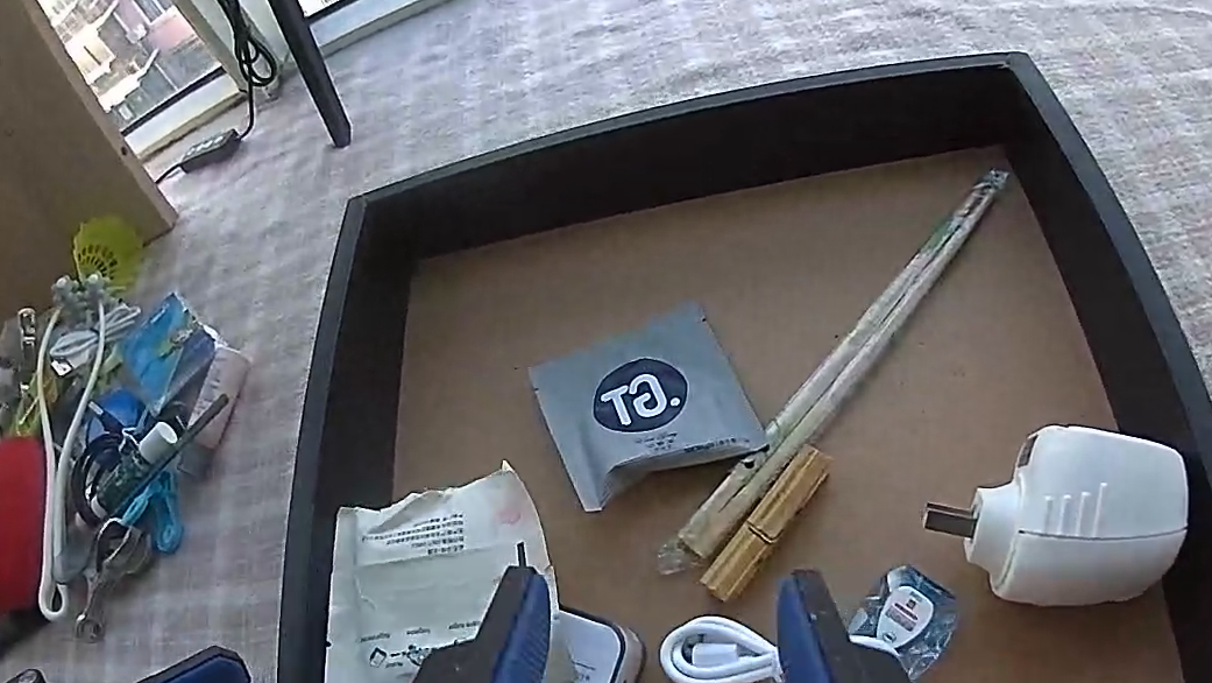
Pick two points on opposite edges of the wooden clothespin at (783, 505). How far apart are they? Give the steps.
Real span ~ 6.2 cm
Endpoints: (712, 596), (824, 454)
Span in the image = sqrt((824 - 712)**2 + (596 - 454)**2) = 181 px
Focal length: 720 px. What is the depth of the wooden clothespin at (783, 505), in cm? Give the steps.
Depth = focal length * real span / span in the image = 720 * 6.2 / 181 = 24.7 cm
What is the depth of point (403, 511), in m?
0.234
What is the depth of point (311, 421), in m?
0.254
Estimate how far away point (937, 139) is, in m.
0.292
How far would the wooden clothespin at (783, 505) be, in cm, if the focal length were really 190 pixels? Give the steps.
Depth = focal length * real span / span in the image = 190 * 6.2 / 181 = 6.5 cm
